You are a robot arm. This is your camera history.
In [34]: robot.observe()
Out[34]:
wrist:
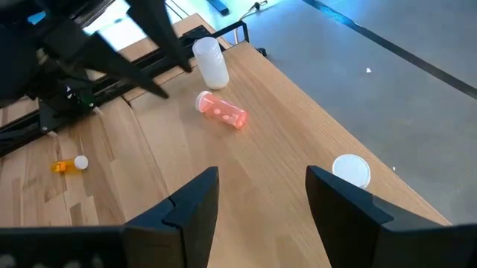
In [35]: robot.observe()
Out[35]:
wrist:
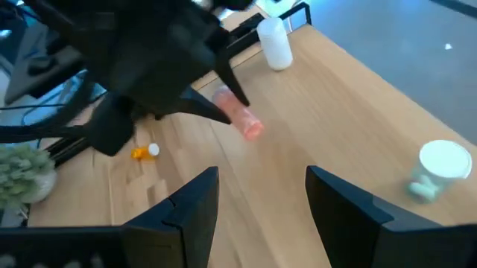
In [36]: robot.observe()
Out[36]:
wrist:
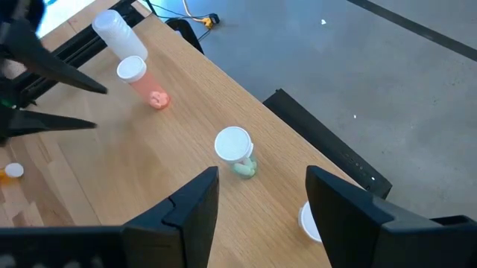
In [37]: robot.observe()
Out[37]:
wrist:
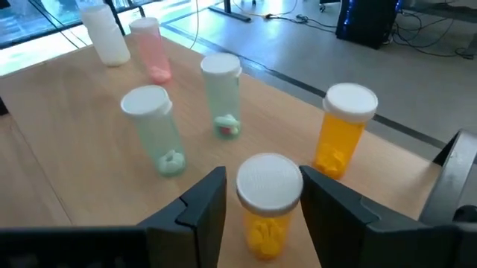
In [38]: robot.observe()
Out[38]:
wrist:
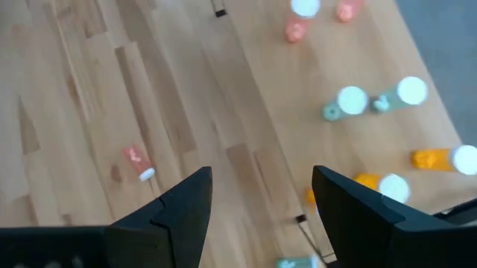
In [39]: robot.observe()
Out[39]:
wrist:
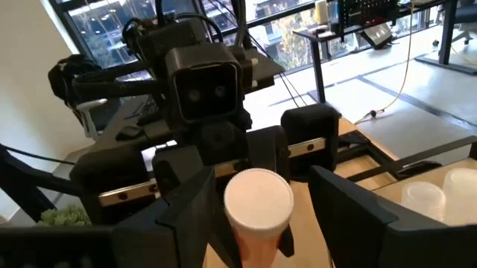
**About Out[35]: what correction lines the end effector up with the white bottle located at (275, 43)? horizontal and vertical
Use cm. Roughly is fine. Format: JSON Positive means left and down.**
{"left_cm": -3, "down_cm": -6}

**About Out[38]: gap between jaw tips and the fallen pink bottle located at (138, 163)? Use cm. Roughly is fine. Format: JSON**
{"answer_cm": 37}

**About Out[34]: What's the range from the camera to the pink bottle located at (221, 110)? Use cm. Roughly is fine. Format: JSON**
{"answer_cm": 30}

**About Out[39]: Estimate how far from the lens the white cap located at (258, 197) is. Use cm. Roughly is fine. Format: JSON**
{"answer_cm": 9}

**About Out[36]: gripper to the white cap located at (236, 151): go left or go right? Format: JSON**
{"answer": "left"}

